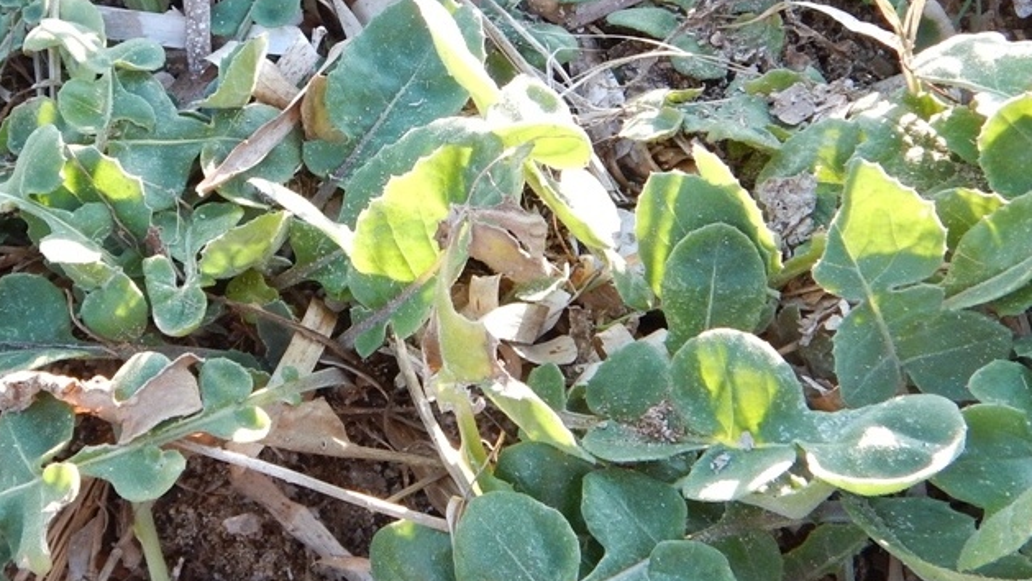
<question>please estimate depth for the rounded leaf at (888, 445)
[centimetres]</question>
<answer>33.2 cm</answer>
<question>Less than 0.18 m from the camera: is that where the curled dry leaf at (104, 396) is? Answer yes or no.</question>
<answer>No</answer>
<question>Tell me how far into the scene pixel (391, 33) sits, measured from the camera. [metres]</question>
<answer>0.411 m</answer>
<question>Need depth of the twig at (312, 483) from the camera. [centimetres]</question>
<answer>38.0 cm</answer>
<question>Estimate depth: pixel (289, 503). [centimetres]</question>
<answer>39.3 cm</answer>
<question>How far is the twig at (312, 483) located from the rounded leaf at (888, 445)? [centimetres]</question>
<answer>12.6 cm</answer>
